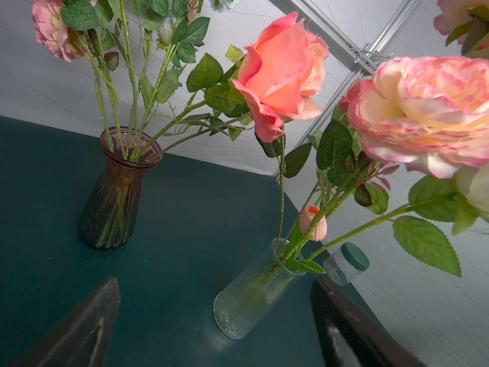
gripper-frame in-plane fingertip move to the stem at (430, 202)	Right 0.201 meters, down 0.030 meters
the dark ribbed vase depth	0.390 meters
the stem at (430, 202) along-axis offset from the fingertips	0.104 meters
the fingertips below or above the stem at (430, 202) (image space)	Below
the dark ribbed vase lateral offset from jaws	Left 0.186 meters
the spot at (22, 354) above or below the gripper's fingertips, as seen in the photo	Below
